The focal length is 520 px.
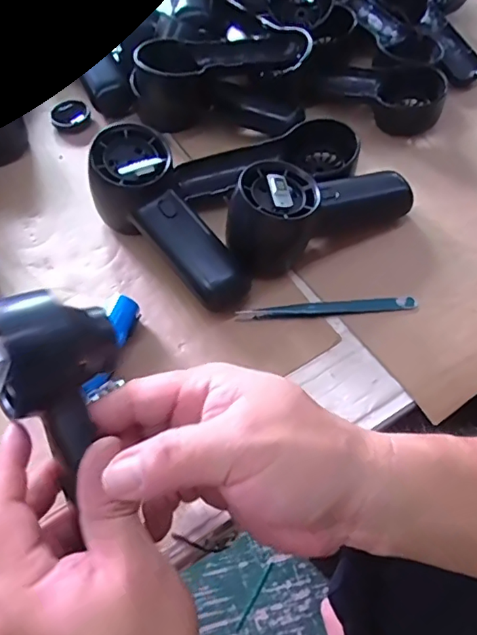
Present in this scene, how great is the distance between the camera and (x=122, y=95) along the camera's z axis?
1.528ft

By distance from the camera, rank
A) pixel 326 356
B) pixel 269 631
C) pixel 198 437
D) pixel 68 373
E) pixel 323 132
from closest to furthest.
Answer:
pixel 198 437
pixel 68 373
pixel 326 356
pixel 323 132
pixel 269 631

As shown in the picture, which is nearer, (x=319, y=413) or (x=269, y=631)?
(x=319, y=413)

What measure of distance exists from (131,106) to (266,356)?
27.7 centimetres

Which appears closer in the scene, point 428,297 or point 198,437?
point 198,437

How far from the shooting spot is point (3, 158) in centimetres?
44.6

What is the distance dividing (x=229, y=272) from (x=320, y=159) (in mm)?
152

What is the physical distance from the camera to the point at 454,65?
51.1 cm

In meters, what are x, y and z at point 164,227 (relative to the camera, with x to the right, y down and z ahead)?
(-0.052, -0.064, 0.363)

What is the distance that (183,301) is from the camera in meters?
0.376

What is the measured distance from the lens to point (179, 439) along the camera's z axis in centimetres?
21.4

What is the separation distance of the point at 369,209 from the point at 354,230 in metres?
0.020

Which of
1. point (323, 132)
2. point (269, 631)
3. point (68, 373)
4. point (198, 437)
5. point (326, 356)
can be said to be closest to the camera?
point (198, 437)

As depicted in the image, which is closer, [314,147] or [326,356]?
[326,356]

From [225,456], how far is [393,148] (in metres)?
0.356

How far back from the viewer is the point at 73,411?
249mm

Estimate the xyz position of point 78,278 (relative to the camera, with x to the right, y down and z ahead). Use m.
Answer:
(-0.119, -0.029, 0.385)

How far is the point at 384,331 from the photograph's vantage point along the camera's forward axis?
0.361m

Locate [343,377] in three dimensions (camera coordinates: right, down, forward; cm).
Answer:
(7.1, 4.1, 34.9)

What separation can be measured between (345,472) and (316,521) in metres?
0.025

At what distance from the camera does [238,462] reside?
208mm

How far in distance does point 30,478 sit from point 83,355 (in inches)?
2.70

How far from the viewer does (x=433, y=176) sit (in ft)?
1.433
